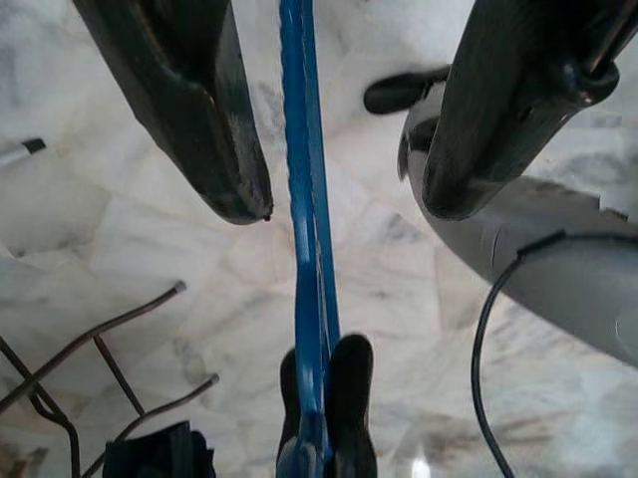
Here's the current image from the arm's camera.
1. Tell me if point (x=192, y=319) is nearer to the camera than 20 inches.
no
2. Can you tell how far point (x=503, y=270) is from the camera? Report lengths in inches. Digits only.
11.8
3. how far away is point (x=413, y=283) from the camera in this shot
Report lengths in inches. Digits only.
41.9
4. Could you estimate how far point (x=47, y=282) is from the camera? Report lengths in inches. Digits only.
38.3
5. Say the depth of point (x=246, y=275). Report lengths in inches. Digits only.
39.2
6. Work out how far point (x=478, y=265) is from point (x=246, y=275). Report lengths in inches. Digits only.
29.2
